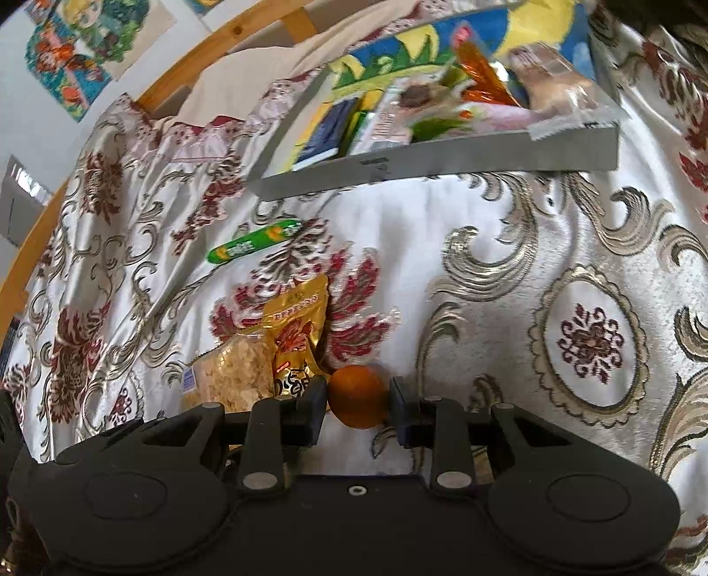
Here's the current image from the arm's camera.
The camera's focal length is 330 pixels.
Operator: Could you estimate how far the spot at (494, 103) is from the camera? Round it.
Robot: ~7 inches
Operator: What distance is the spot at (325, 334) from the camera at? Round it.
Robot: ~8 inches
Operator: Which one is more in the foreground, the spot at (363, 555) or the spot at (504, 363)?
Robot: the spot at (363, 555)
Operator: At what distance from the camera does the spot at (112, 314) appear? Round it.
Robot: ~13 inches
